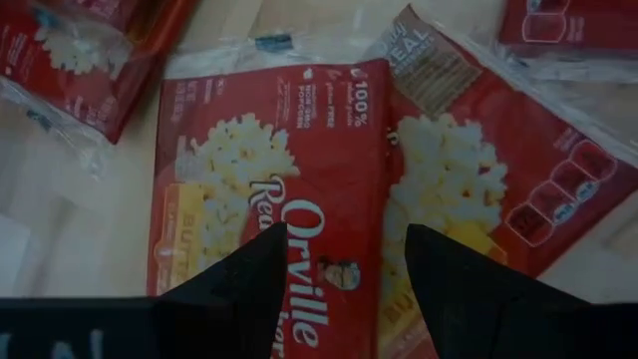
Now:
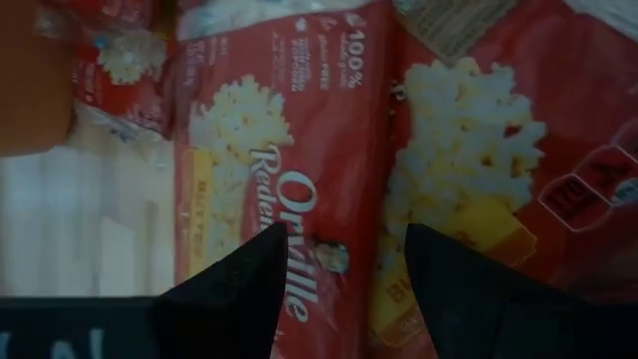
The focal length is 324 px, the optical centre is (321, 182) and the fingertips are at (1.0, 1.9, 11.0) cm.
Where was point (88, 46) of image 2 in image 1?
[25, 16]
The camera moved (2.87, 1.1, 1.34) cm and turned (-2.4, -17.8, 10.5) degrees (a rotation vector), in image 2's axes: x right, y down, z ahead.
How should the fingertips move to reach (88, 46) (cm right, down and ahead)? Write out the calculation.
Same point in image 1: (25, 16)
Lens distortion: small
Corrected for the turn = (25, 16) rotated by (2.4, 17.8, -10.5) degrees = (149, 72)
Shift in x = 149 - 88 = 61 px
Pixels from centre = 149 - 321 = -172 px
Depth = (focal length · move right - pixels from centre · move ahead) / shift = (324 · 2.87 - (-172) · 1.34) / 61 = (929.88 - (-230.48)) / 61 = 1160.36 / 61 = 19.0 cm
Right of the camera ≈ -13.9 cm
Down from the camera ≈ -8.1 cm
Offset = (right, down, depth) - fingertips = (-13.9, -8.1, 19.0) - (1.0, 1.9, 11.0) = (-14.9, -10.0, 8.0) cm
If I closed now, would that point be between the fingertips? no
